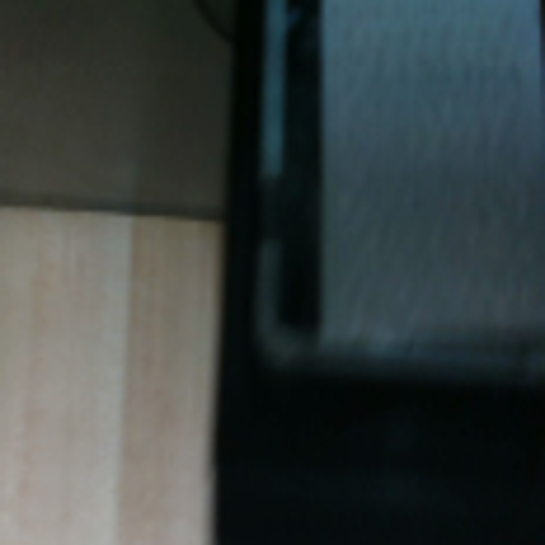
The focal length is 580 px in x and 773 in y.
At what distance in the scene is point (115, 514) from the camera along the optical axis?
20.3 centimetres

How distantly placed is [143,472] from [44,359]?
0.046m

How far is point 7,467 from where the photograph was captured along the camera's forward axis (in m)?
0.205

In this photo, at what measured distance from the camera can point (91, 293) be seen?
0.683 feet

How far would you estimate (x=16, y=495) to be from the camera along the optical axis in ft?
0.670

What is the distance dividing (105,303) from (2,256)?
3.9 centimetres

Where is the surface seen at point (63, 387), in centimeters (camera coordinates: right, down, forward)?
(-7.4, 3.1, 20.6)

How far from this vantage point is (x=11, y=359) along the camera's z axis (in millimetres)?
207

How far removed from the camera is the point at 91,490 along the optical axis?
0.670 feet

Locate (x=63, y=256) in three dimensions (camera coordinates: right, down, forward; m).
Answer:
(-0.075, -0.004, 0.209)

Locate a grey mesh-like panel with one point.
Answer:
[411, 143]

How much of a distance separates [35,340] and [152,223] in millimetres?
52

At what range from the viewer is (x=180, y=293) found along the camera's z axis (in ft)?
0.683

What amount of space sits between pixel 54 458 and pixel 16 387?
0.076 ft

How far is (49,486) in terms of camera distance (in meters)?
0.204
